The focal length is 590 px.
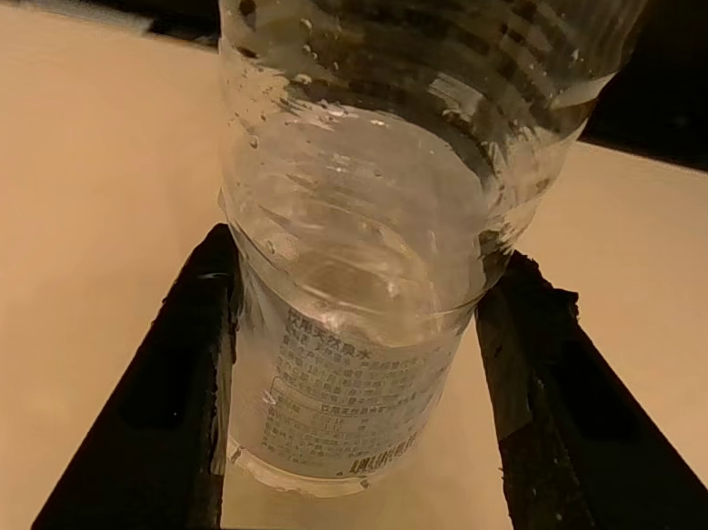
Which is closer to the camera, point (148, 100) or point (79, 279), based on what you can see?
point (79, 279)

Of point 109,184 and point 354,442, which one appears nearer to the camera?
point 354,442

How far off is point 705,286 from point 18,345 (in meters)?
0.328

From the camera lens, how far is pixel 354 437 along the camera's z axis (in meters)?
0.120

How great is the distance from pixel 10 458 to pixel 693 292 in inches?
12.56

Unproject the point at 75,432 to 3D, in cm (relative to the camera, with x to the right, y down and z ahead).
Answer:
(-7.6, 4.6, 15.4)

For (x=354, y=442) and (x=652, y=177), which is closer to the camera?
(x=354, y=442)

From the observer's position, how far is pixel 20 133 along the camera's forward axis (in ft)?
0.699

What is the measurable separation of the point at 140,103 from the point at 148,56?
37 millimetres

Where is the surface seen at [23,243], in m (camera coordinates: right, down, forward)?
(-0.109, -0.007, 0.184)

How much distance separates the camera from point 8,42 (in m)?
0.243

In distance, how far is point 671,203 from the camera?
0.373m

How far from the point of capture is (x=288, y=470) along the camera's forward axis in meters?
0.129

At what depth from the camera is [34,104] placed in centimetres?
22.5

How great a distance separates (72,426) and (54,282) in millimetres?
50

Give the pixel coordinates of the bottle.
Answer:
(354,352)

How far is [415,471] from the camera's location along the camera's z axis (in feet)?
0.616

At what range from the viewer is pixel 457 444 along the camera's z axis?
200 millimetres
